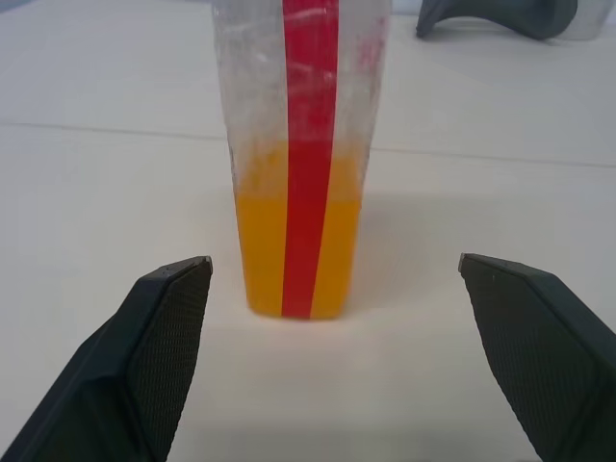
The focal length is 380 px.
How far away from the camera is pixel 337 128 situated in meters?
0.11

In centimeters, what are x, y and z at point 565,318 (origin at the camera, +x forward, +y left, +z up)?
(6.6, -4.5, -1.5)

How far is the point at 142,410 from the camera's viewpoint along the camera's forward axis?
6.2cm

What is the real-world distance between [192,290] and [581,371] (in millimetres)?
77

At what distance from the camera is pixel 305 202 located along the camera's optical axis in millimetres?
123

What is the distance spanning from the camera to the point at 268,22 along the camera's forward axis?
0.10m

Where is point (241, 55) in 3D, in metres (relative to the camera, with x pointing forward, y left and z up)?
(0.101, 0.018, 0.049)

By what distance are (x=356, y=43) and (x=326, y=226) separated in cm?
5.7

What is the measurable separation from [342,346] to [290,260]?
4.3 centimetres

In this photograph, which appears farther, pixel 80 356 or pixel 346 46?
pixel 346 46

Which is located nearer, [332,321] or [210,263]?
[210,263]

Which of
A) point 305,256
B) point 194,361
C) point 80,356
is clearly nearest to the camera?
point 80,356

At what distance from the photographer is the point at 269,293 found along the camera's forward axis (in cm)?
15.0

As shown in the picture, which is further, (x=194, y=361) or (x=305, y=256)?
(x=305, y=256)

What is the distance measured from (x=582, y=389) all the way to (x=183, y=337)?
0.07 meters

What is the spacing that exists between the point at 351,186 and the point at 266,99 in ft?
0.12

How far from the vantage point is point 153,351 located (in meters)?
0.07

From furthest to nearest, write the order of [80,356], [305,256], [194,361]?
[305,256], [194,361], [80,356]

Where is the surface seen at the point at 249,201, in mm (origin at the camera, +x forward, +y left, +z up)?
(126, 19, 11)

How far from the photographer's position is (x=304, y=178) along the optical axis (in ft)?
0.39

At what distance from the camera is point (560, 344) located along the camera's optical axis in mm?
65

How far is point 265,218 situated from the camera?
128mm

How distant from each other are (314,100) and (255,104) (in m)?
0.02
